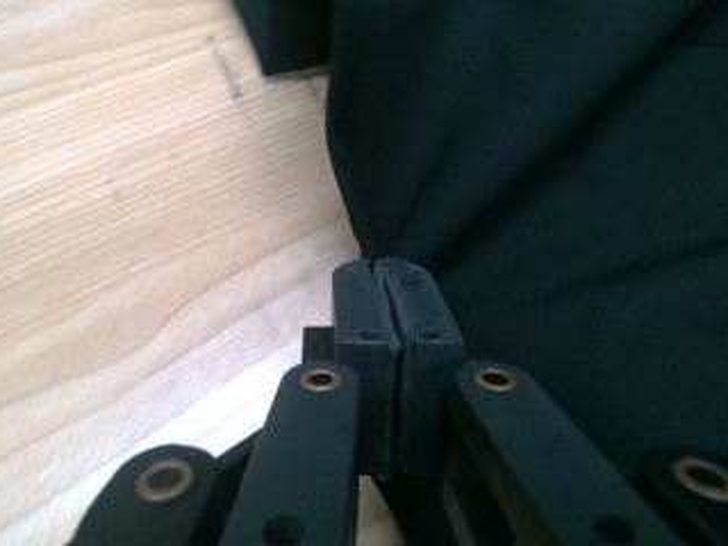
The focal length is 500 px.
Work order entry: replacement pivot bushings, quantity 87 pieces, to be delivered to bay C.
Q1. What depth does the camera see pixel (73, 408) at? Round it. Reply in plain English.
A1. Looks like 11cm.

Q2. how far the point at (581, 205) from pixel (201, 301)
Round it. Reply in plain English.
A2. About 9cm.

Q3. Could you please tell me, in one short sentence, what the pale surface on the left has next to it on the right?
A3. A dark piece of fabric is next to it on the right.

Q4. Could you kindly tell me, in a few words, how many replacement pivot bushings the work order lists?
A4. 87 pieces

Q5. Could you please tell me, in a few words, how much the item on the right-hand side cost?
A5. Sorry, the photo can't show that.

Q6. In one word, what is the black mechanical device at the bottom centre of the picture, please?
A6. Gripper

